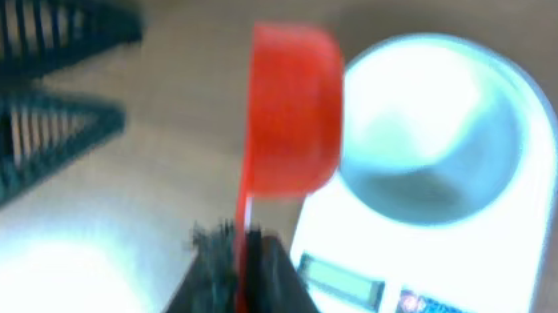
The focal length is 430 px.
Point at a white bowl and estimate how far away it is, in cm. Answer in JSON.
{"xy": [433, 103], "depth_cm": 30.5}
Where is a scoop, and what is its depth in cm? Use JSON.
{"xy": [294, 128], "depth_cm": 11.6}
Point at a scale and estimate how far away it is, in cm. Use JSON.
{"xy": [424, 227], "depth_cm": 25.1}
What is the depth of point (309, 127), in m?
0.117
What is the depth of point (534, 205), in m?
0.280
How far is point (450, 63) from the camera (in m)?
0.283
